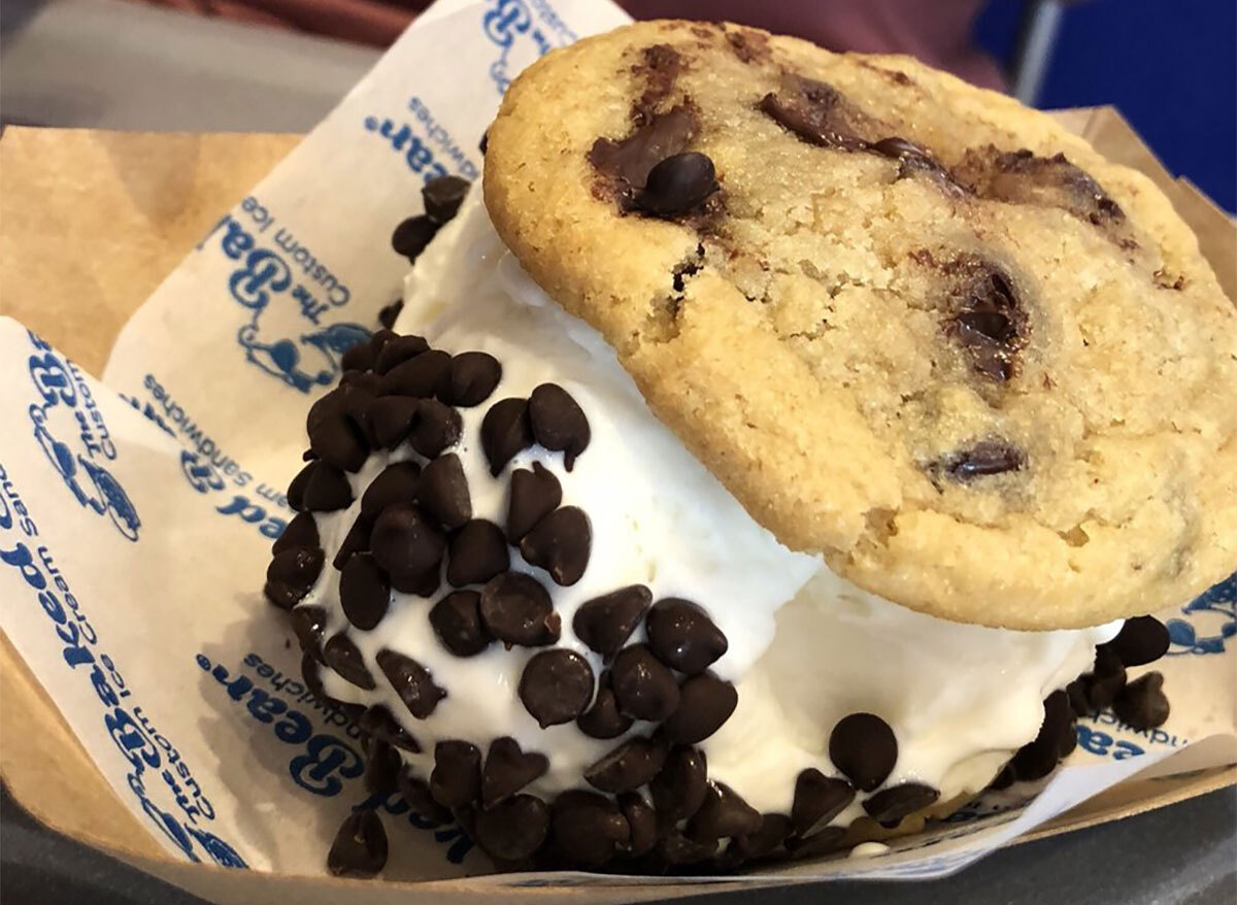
- What's the camera's distance to the white ice cream layer? Answer in a sentence.
- The white ice cream layer sits about 20.1 centimeters away.
- What distance separates the melted chocolate chunk at (816, 113) from the camera? Tell me briefly.
- 22.6 centimeters from the camera.
- Where along the depth axis is the surface at (760, 456), counting from the camera? Tell me briefly.
- Close to 18.9 centimeters.
- What's the z-distance of the chocolate chip at (983, 460) from the camera? Tell me briefly.
- Approximately 19.6 centimeters.
- Give me the range from the camera to the surface at (62, 454). Tell me briefly.
- 22.5 centimeters.
- Please give distance of the surface at (760, 456) from the chocolate chip at (983, 460). Tell me briefly.
- roughly 2.6 centimeters
- Estimate the distance from the camera to the surface at (436, 677). Tell me briefly.
- Depth: 19.8 centimeters.
- distance the melted chocolate chunk at (816, 113) and the white ice cream layer at (700, 563)
Answer in a sentence.
- I'd say 6.2 centimeters.
